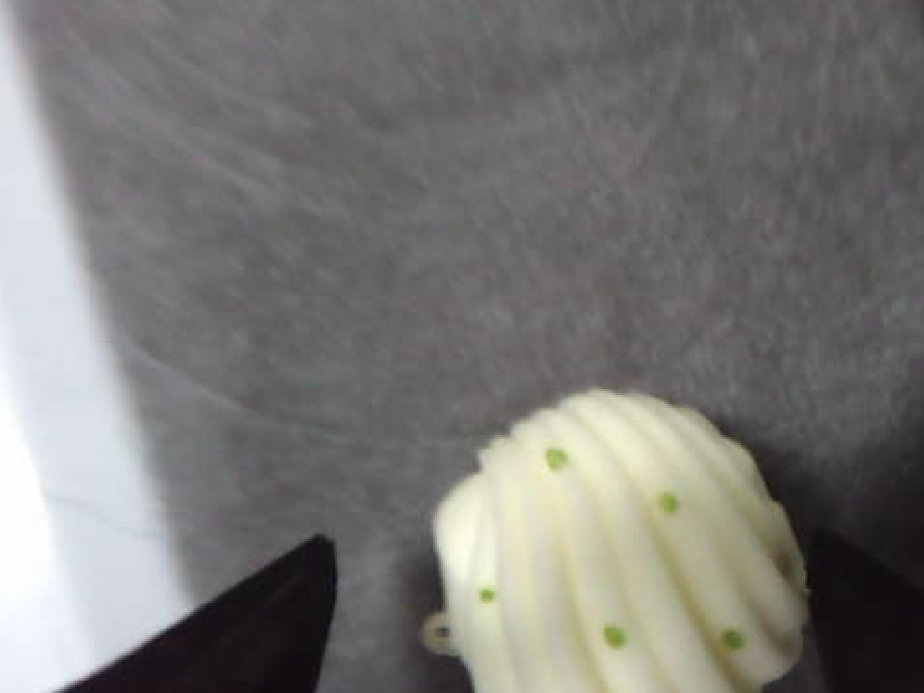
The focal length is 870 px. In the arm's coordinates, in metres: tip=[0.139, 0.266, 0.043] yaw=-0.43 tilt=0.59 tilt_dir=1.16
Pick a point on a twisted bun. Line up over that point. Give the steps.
Twisted bun: pixel (615, 618)
Where the gripper would land: (578, 563)
Error right in the image ≈ 0.005 m
Error up in the image ≈ -0.006 m
Image right, in the arm's axes = (cos(yaw), sin(yaw)) = (cos(-0.43), sin(-0.43)) = (0.909, -0.417)
Image up, in the arm's axes = (-sin(yaw), cos(yaw)) = (0.417, 0.909)
Move = error right * image right + error up * image up = 0.005 * (0.909, -0.417) + (-0.006) * (0.417, 0.909) = (0.002, -0.008) m
Target = tip + move = (0.139, 0.266) + (0.002, -0.008) = (0.141, 0.258) m
Distance to move = sqrt(0.002^2 + (-0.008)^2) = 0.008 m
Lined up already (within 0.02 m)? 0.008 < 0.02, so yes
